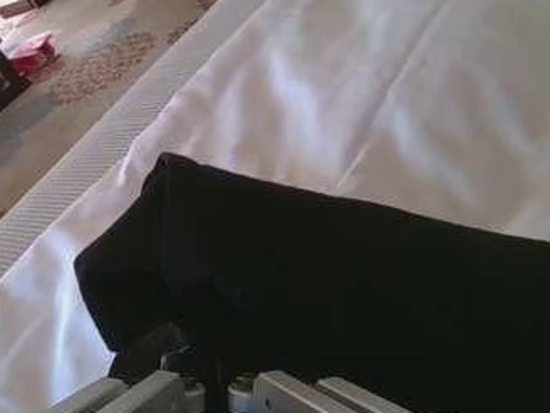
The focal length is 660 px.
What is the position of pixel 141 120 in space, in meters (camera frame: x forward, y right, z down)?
(1.093, -0.225, -0.146)

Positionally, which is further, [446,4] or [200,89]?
[200,89]

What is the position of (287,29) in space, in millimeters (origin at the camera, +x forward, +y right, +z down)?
(671, 11, -178)

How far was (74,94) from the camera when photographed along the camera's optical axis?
9.086 ft

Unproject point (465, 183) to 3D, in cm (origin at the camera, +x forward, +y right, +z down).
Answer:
(39.1, 10.6, -1.3)

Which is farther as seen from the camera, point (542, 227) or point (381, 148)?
point (381, 148)

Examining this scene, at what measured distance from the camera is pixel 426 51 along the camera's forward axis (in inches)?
19.43

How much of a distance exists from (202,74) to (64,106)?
2205 mm

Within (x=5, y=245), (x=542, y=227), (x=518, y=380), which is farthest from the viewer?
(x=5, y=245)

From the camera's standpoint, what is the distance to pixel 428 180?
1.323 ft

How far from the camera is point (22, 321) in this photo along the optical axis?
1.524 feet

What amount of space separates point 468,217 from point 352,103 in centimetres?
15.2

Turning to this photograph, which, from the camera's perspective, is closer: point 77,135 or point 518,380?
point 518,380

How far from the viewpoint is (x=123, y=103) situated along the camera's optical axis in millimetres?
1205

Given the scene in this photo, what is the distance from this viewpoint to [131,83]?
257.8 cm

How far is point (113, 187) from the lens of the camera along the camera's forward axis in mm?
564

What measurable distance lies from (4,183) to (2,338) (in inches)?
80.31

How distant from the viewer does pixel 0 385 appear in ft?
1.394

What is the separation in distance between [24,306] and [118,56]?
2578mm

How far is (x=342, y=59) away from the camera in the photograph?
558 mm

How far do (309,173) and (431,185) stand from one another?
0.089 metres

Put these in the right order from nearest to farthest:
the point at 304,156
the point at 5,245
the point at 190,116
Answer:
the point at 304,156 < the point at 190,116 < the point at 5,245

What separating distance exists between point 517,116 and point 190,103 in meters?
0.318
